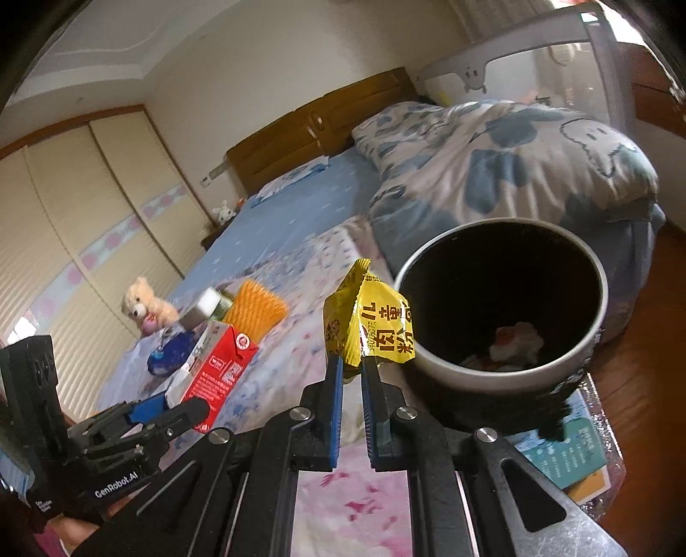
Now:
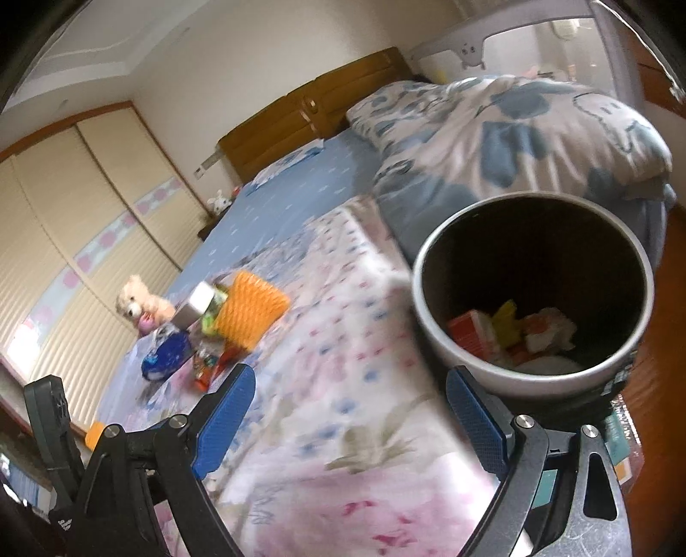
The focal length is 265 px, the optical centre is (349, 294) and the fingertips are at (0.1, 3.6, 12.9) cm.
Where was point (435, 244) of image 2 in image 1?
[415, 264]
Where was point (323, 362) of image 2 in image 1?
[314, 360]
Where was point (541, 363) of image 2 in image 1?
[500, 369]
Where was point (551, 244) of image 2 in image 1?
[523, 264]
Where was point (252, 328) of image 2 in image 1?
[254, 330]
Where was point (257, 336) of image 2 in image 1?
[258, 337]
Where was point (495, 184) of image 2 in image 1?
[476, 211]
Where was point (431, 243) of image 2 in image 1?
[411, 263]
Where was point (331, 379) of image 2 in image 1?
[319, 374]
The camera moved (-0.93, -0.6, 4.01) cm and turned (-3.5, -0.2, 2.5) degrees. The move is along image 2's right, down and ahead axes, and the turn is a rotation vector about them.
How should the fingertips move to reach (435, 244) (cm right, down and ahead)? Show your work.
Match in image 1: (415, 264)
Lens distortion: too large to triangulate
Depth by eye: about 22.9 cm
Right of the camera: about 7.9 cm
Down from the camera: about -4.5 cm
From the fingertips = (right, down, depth) - fingertips = (7.9, -4.5, 22.9) - (0.1, 3.6, 12.9) = (7.8, -8.1, 10.0) cm
If I closed now, would that point be between the fingertips? no
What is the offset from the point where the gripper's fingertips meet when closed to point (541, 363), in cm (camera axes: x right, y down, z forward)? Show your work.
Match in image 1: (500, 369)
Lens distortion: too large to triangulate
Depth by eye: about 22.2 cm
Right of the camera: about 20.6 cm
Down from the camera: about 7.5 cm
From the fingertips = (right, down, depth) - fingertips = (20.6, 7.5, 22.2) - (0.1, 3.6, 12.9) = (20.5, 3.9, 9.3) cm
If I closed now, would that point be between the fingertips? no
